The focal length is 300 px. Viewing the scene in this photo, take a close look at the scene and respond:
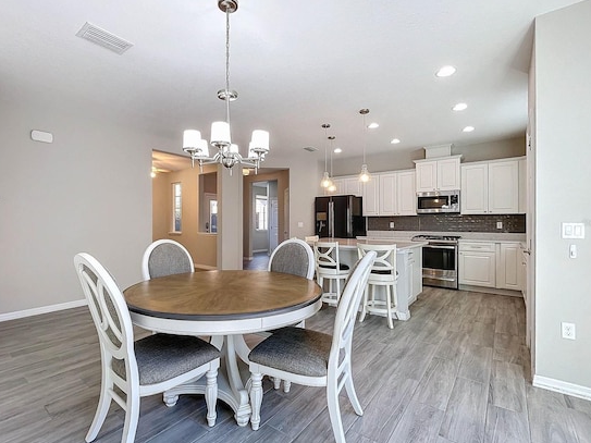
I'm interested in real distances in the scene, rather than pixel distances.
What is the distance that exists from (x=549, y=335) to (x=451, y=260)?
3225mm

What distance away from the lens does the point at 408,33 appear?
2.36 m

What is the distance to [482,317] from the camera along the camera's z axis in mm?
3884

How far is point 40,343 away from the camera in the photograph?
270cm

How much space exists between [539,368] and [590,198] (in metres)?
1.23

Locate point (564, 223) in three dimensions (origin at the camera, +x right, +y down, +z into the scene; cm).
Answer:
(184, 2, 220)

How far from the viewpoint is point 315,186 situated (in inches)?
265

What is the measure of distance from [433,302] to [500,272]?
1367mm

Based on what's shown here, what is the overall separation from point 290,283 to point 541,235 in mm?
1838

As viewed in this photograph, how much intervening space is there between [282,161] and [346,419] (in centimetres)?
549

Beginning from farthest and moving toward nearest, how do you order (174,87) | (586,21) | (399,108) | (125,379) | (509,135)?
(509,135)
(399,108)
(174,87)
(586,21)
(125,379)

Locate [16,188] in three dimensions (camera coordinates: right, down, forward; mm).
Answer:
(-3399, -397, 3420)

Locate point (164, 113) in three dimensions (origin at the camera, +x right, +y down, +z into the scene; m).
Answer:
(-1.74, -1.43, 3.86)

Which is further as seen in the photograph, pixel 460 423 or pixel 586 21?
pixel 586 21

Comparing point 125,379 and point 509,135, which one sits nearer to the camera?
point 125,379

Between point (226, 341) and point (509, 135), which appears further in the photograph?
point (509, 135)

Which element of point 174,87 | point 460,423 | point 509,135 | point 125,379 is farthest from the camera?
point 509,135

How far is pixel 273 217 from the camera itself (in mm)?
11016

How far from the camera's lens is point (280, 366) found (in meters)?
1.57

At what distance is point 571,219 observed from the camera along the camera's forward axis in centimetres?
218

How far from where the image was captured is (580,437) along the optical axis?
175cm

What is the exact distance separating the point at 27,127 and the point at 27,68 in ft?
3.93

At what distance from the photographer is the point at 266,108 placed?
3749 millimetres
